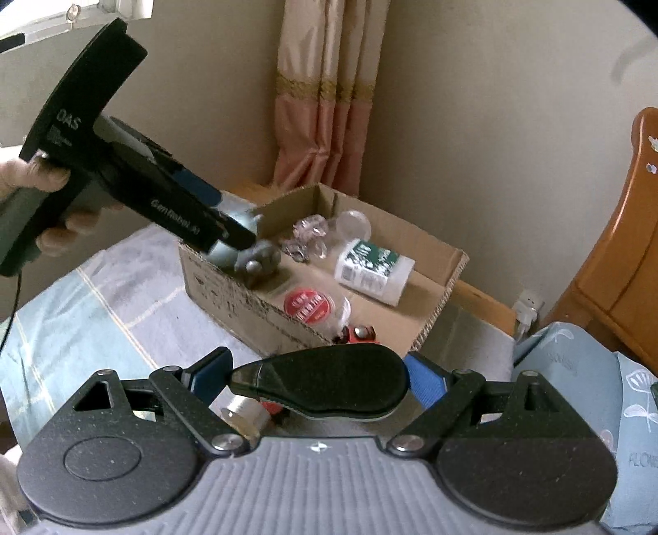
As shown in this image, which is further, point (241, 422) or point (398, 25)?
point (398, 25)

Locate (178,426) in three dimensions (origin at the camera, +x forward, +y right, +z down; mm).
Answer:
(62, -33, 34)

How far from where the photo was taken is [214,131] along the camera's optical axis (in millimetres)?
643

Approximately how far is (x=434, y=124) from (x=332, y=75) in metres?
0.37

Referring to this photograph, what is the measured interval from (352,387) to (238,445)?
0.07 meters

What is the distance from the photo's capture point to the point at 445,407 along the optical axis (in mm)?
69

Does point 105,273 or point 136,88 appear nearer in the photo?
point 105,273

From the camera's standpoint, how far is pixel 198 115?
1.910 ft

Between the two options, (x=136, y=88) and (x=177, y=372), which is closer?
(x=177, y=372)

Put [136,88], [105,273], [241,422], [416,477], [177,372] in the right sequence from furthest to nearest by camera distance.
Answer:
1. [136,88]
2. [105,273]
3. [241,422]
4. [177,372]
5. [416,477]

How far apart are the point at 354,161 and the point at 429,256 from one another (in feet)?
1.59

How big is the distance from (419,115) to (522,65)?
1.187 feet

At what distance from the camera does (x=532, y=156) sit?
627mm

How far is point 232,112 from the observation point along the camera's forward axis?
646 mm

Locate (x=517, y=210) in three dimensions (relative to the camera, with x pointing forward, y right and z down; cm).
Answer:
(72.8, 57.1, -20.6)

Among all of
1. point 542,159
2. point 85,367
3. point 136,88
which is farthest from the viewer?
point 542,159

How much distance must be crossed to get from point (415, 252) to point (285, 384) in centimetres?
33.9

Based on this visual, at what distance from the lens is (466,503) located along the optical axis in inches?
1.42

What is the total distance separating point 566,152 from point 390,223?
0.63 m

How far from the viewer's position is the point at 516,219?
0.74 m

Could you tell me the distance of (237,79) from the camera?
23.36 inches

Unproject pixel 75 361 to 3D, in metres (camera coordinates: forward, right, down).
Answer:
(0.248, -0.263, 0.085)

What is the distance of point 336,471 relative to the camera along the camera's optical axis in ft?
0.16
